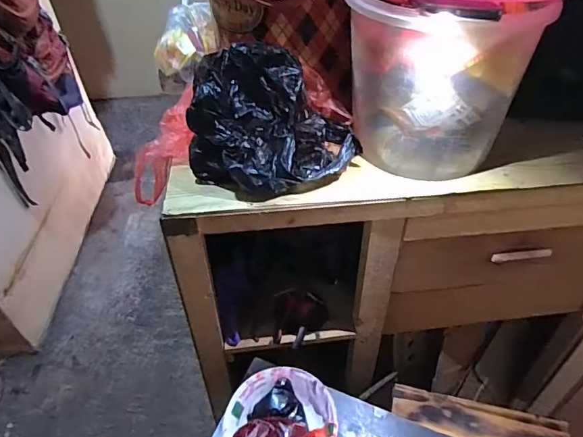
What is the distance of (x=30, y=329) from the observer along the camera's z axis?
69.71 inches

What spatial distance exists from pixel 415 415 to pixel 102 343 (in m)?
1.250

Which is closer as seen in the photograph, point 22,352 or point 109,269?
point 22,352

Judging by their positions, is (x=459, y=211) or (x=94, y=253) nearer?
(x=459, y=211)

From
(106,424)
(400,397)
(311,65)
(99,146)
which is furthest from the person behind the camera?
(99,146)

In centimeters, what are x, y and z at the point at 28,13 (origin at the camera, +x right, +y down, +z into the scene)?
(-80.3, -62.8, 134.5)

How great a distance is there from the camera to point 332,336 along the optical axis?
0.819 metres

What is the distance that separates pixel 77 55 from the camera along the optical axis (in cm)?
236.0

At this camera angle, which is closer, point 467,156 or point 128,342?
point 467,156

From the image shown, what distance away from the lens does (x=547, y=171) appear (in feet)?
2.067

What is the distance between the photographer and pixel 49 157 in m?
1.717

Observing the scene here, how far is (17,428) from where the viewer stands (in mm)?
1441

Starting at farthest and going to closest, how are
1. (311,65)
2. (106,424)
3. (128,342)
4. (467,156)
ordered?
1. (128,342)
2. (106,424)
3. (311,65)
4. (467,156)

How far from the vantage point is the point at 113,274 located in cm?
184.0

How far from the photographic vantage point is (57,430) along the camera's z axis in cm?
144.2

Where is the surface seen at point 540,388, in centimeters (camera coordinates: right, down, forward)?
(59.4, 40.3, 105.5)

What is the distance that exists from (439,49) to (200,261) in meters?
0.424

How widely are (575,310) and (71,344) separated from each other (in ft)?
5.226

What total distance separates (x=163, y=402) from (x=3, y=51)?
46.93 inches

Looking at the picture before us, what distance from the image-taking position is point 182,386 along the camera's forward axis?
149.4cm

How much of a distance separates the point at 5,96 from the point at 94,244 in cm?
80.7

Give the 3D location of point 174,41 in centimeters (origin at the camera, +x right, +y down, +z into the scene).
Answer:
(-21.4, -32.5, 80.0)

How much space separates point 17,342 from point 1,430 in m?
0.268
